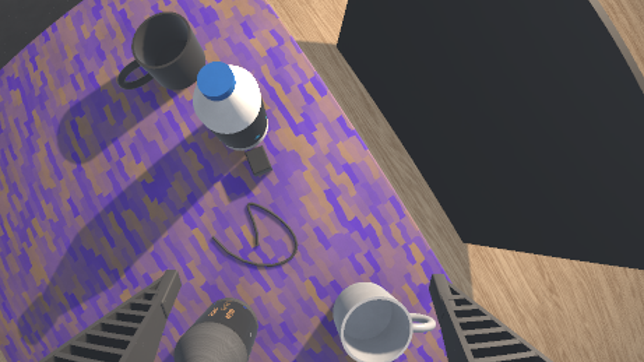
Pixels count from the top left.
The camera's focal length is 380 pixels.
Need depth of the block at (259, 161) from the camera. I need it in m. 0.422
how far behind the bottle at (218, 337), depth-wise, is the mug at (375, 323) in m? 0.134
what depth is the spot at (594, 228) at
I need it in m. 0.605
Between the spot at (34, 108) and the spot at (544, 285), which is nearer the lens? spot at (34, 108)
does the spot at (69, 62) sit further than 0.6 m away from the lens no
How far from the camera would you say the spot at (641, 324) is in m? 1.380
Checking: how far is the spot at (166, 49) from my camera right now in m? 0.446
